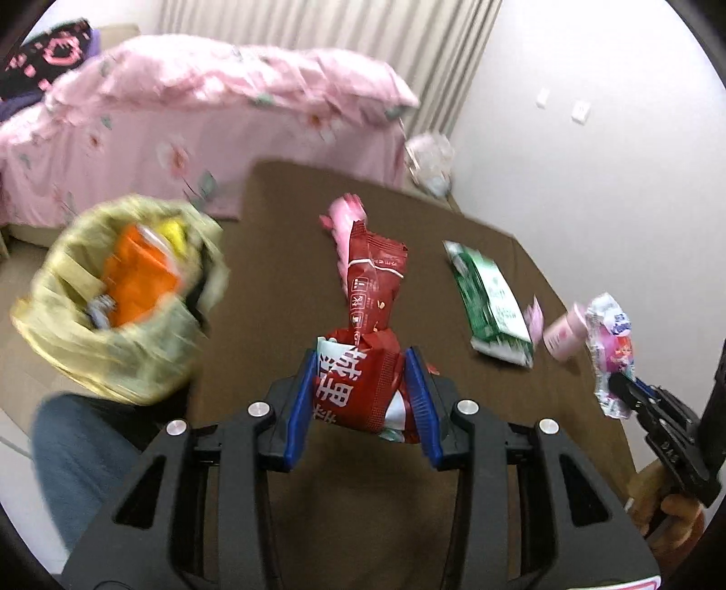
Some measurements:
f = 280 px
between the surface at <349, 50> and the surface at <442, 297> which is further from camera surface at <349, 50>
So which is further, the surface at <198, 245> or the surface at <212, 333>? surface at <198, 245>
how far away is the surface at <144, 386> from the camera in this shot
Answer in centimetres. 15.9
Report the depth value at the surface at <279, 372>. Answer in centimetres. 17.0
quick q: the surface at <336, 509> under 20 cm from the cam? Yes
What is the direct line distance between the surface at <279, 372> and the surface at <349, 50>? Answer in centimetres. 233.8
